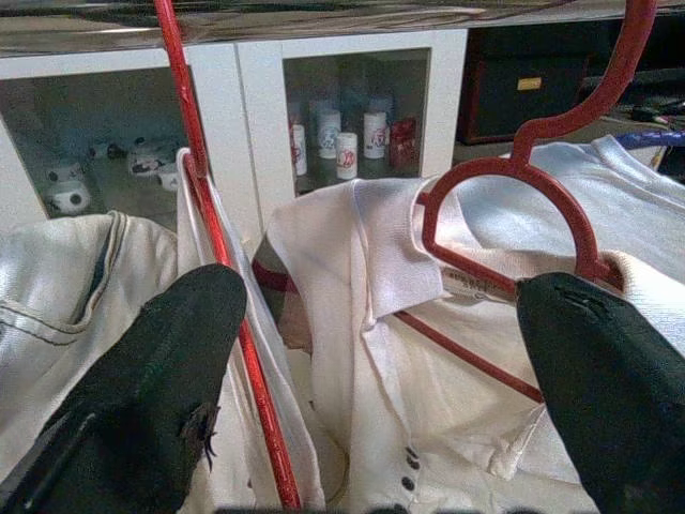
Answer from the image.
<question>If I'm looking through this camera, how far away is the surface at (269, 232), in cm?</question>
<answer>About 31.6 cm.</answer>
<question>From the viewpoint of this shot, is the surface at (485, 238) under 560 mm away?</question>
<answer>Yes.</answer>
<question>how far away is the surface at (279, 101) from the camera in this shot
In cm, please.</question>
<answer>About 65.5 cm.</answer>
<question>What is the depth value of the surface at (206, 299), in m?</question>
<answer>About 0.081 m.</answer>
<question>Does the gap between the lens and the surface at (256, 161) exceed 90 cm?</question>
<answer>No.</answer>
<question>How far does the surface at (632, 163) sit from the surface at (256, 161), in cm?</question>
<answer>About 55.3 cm.</answer>
